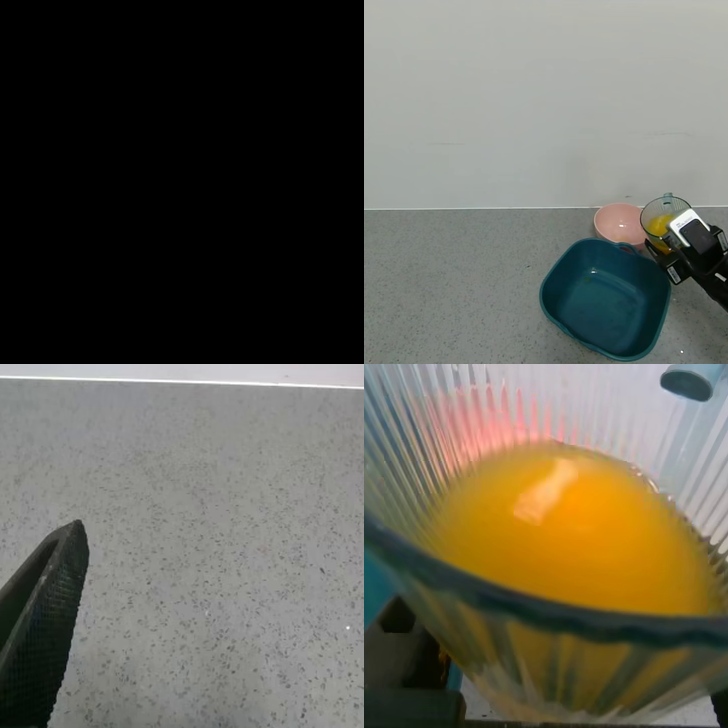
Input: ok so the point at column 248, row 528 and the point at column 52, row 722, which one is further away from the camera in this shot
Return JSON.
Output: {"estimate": "point at column 248, row 528"}
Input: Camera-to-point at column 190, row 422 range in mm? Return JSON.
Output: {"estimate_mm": 531}
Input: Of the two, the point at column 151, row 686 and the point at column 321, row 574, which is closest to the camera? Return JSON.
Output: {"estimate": "point at column 151, row 686"}
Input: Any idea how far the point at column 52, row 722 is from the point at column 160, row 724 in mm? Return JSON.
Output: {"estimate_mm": 70}
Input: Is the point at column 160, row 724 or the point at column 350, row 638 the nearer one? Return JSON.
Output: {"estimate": "point at column 160, row 724"}
